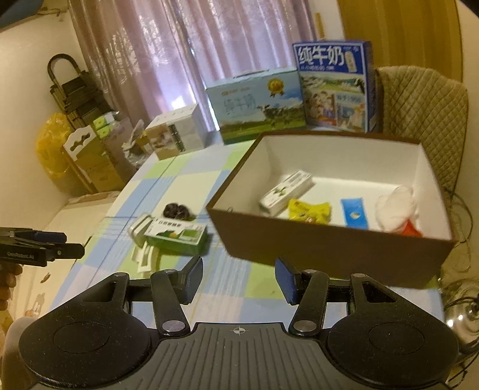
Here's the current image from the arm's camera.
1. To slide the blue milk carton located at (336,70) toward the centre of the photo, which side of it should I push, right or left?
Right.
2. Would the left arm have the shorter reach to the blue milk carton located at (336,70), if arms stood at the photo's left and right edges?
No.
